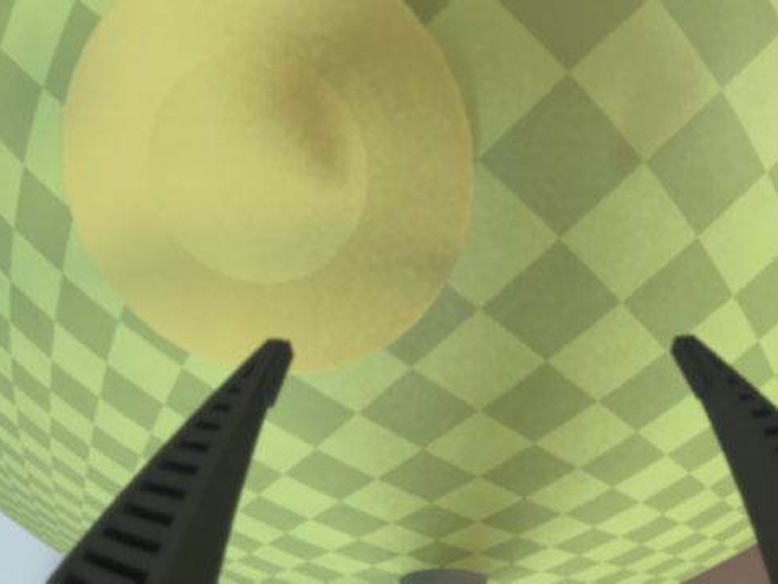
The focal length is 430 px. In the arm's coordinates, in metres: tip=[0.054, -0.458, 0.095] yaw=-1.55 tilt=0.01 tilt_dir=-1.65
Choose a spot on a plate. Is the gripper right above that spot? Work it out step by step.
Plate: at (269, 172)
Spot straight below the gripper: (472, 232)
Gap right in the picture ≈ -0.075 m
Gap up in the picture ≈ 0.029 m
Picture right, in the arm's axes = (cos(yaw), sin(yaw)) = (cos(-1.55), sin(-1.55)) = (0.021, -1.000)
Picture up, in the arm's axes = (-sin(yaw), cos(yaw)) = (1.000, 0.021)
Move = gap right × picture right + gap up × picture up = -0.075 × (0.021, -1.000) + 0.029 × (1.000, 0.021) = (0.027, 0.076) m
Target = tip + move = (0.054, -0.458) + (0.027, 0.076) = (0.081, -0.382) m
Length of the move = √(0.027² + 0.076²) = 0.081 m
Lined up (within 0.02 m)? 0.081 ≥ 0.02, so no
